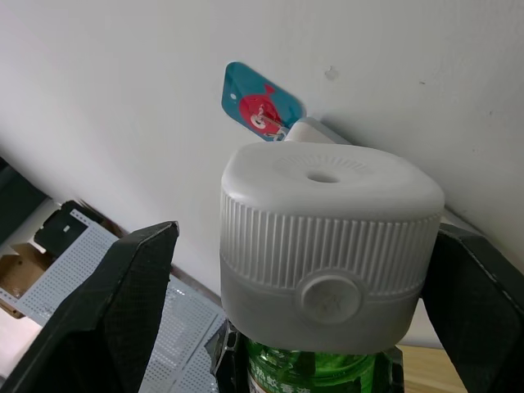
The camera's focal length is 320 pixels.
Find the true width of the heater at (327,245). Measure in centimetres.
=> Around 5 centimeters
